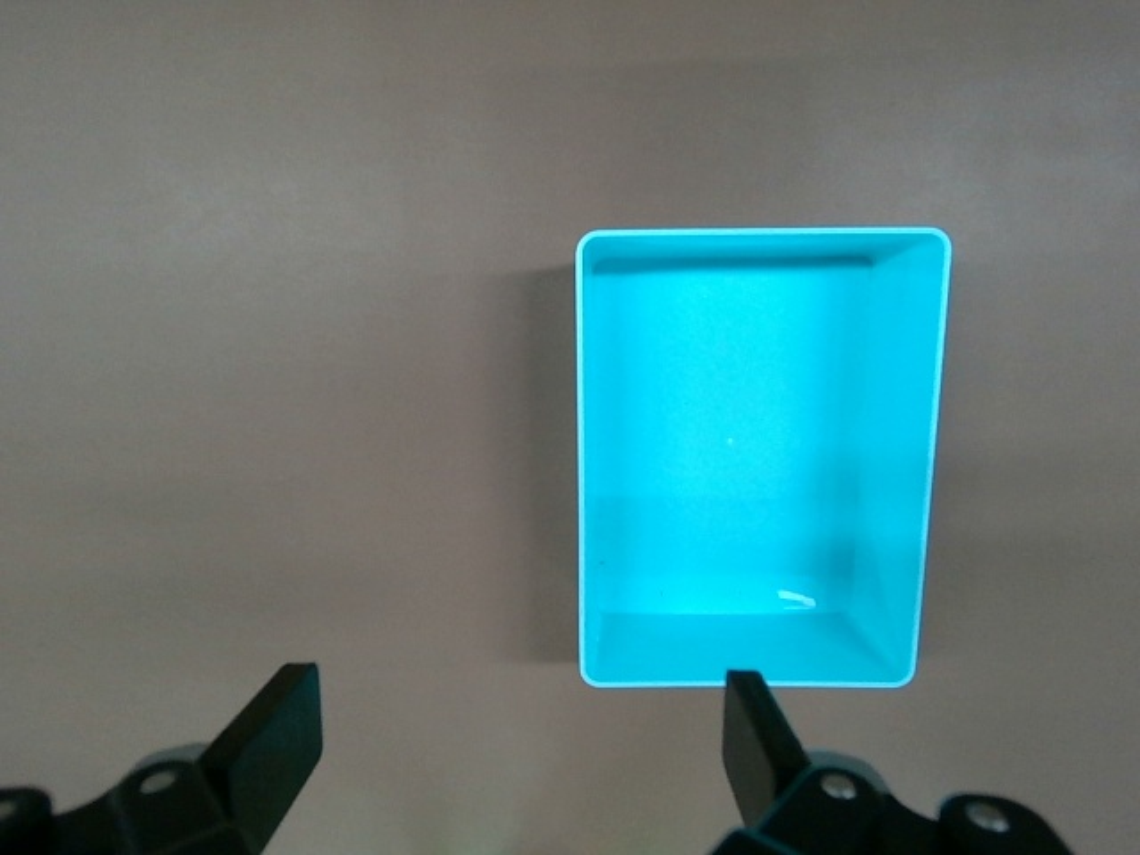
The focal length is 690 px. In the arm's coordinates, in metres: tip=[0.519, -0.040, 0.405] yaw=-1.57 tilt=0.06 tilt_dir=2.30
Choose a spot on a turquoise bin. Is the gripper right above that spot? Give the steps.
Turquoise bin: pixel (761, 364)
Spot straight below the gripper: (573, 449)
Offset right in the image ≈ 0.147 m
Offset up in the image ≈ 0.050 m
Image right, in the arm's axes = (cos(yaw), sin(yaw)) = (cos(-1.57), sin(-1.57)) = (0.001, -1.000)
Image up, in the arm's axes = (-sin(yaw), cos(yaw)) = (1.000, 0.001)
Move = offset right * image right + offset up * image up = 0.147 * (0.001, -1.000) + 0.050 * (1.000, 0.001) = (0.050, -0.147) m
New position = tip + move = (0.519, -0.040) + (0.050, -0.147) = (0.569, -0.187) m
Distance to move = sqrt(0.050^2 + (-0.147)^2) = 0.155 m
Lined up (within 0.02 m)? 0.155 >= 0.02, so no
